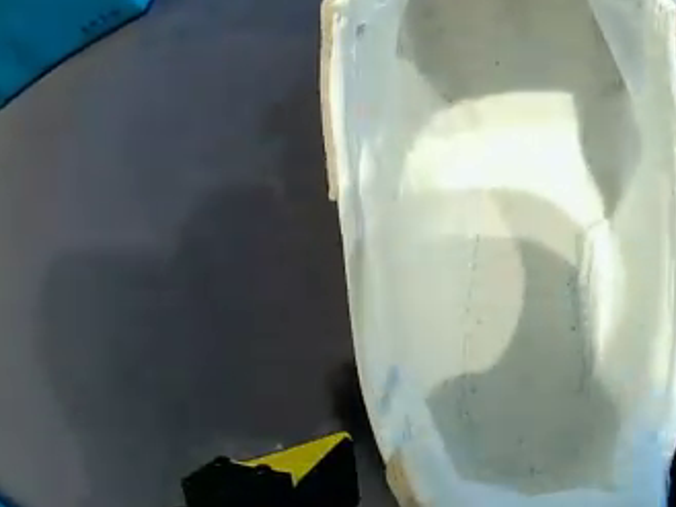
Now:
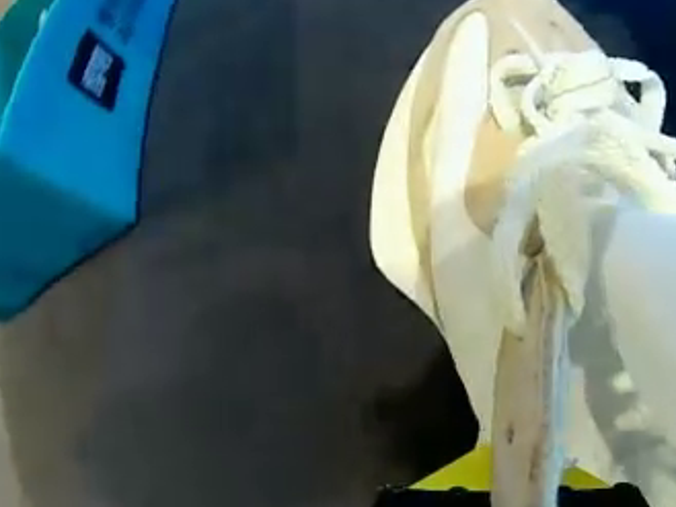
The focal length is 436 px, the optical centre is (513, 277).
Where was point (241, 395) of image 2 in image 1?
[173, 162]
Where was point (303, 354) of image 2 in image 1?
[243, 125]
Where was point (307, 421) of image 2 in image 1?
[221, 192]
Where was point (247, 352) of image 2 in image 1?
[195, 121]
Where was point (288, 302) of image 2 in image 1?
[249, 78]
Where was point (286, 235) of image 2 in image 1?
[271, 23]
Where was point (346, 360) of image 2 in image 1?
[280, 134]
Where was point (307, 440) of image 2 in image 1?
[214, 211]
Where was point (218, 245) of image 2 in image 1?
[209, 29]
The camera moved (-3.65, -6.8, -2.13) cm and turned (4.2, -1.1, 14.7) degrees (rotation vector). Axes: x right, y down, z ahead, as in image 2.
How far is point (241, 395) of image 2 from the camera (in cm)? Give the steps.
In image 1: (173, 162)
Lens distortion: too large to triangulate
Estimated depth ≈ 20.6 cm
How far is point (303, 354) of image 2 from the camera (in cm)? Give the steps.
In image 1: (243, 125)
Lens distortion: too large to triangulate
Estimated depth ≈ 21.0 cm
